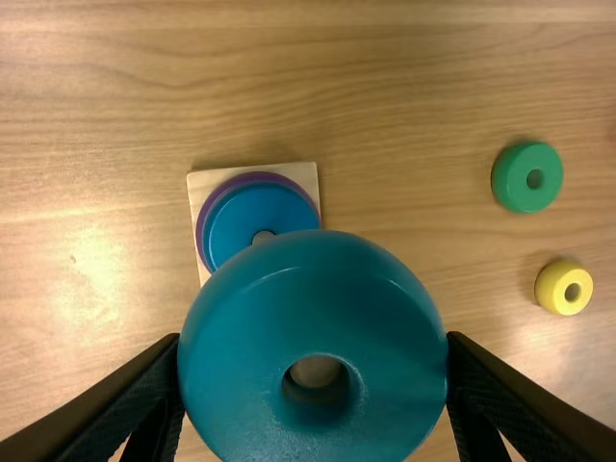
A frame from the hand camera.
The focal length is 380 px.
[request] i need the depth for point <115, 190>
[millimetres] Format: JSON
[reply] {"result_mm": 241}
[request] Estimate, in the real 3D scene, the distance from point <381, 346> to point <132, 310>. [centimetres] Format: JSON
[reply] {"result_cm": 22.8}
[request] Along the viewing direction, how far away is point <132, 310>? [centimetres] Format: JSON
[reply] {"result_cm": 25.7}
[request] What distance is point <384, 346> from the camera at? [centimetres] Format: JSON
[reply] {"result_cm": 7.8}
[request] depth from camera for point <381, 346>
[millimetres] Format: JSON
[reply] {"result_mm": 78}
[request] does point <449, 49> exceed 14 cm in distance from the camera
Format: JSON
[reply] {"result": true}
